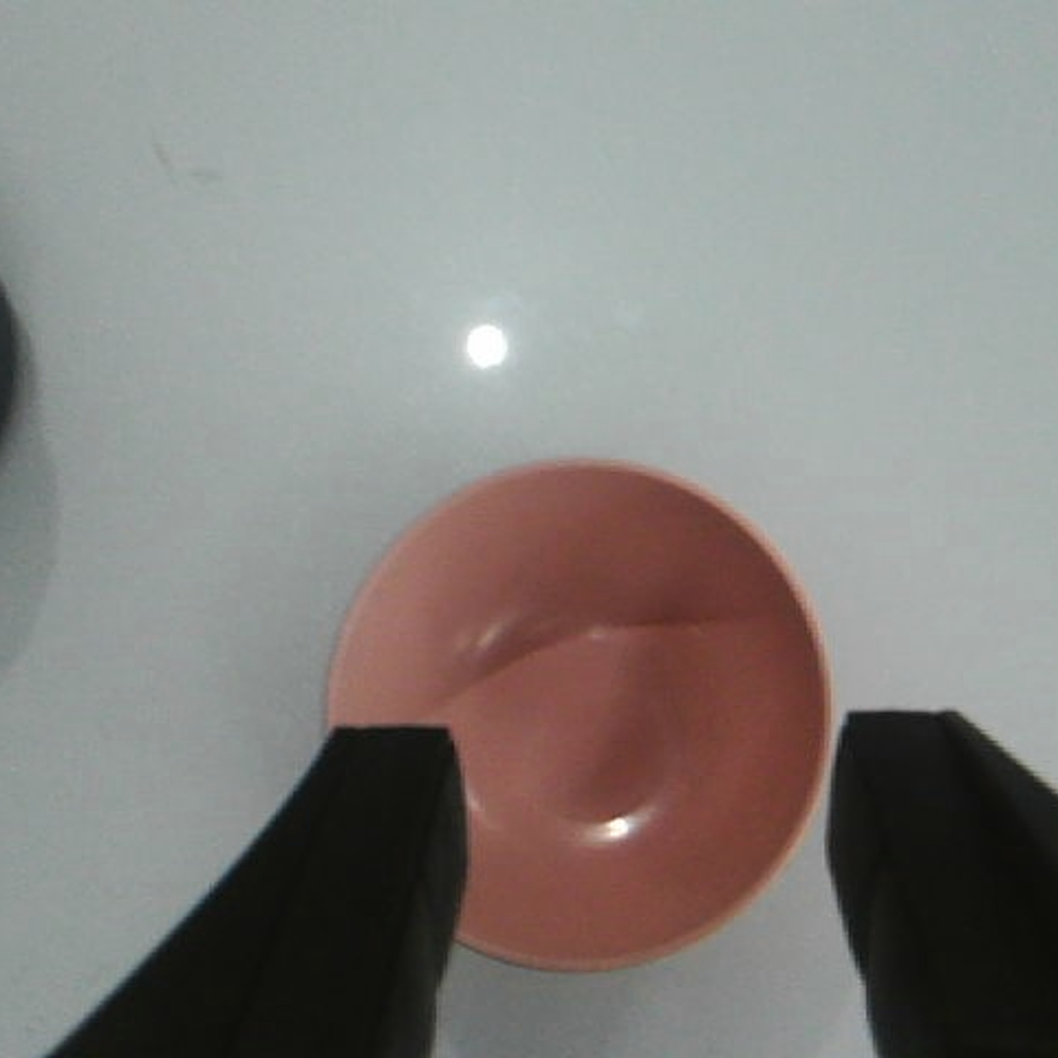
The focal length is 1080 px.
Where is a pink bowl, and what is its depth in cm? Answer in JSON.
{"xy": [611, 644], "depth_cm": 34.1}
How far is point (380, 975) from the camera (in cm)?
7.4
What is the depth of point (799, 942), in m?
0.32
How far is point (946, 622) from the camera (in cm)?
35.5
